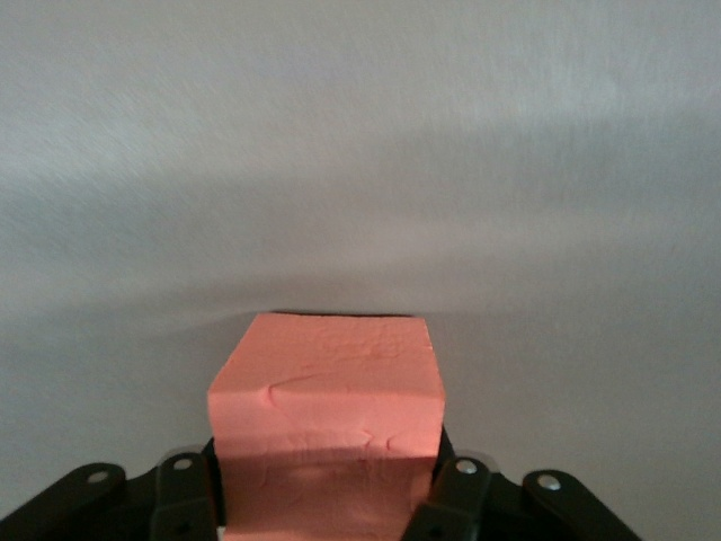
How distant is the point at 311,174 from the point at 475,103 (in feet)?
0.202

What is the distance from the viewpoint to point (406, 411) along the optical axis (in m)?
0.114

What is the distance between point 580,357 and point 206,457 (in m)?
0.142

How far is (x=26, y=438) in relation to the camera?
0.182 metres

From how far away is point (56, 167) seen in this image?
153mm

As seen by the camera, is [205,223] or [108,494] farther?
[205,223]

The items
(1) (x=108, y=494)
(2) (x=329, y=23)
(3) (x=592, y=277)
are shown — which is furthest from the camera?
(3) (x=592, y=277)

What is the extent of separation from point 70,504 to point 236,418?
0.126 ft

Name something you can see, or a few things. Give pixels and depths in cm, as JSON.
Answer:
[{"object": "orange block", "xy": [327, 434], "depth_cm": 11.6}]

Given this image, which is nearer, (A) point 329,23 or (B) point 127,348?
(A) point 329,23

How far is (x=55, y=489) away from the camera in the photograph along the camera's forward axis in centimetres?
10.1

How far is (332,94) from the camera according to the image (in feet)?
0.484

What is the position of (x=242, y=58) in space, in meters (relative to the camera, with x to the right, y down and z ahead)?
(-0.040, -0.072, 0.144)

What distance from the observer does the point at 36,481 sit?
0.187 metres

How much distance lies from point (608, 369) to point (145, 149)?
0.195 m

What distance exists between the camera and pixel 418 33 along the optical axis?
14.3 centimetres

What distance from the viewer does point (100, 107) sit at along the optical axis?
148 millimetres

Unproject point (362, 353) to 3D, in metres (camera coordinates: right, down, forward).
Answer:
(-0.001, 0.024, 0.137)
